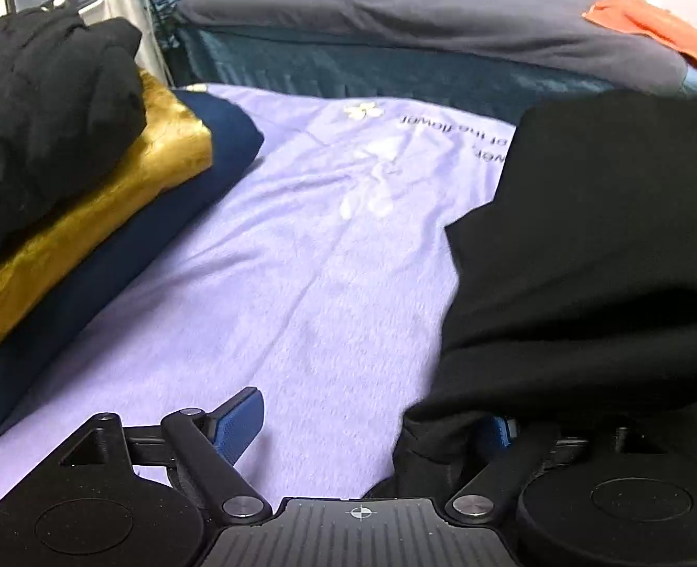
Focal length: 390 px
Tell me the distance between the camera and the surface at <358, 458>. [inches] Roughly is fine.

7 inches

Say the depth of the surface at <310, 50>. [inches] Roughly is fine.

32 inches

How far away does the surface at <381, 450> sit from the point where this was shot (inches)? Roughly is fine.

7 inches

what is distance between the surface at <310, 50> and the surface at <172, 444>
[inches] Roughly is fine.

37 inches

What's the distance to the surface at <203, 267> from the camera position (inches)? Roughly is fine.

10 inches

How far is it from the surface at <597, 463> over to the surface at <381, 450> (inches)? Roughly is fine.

5 inches

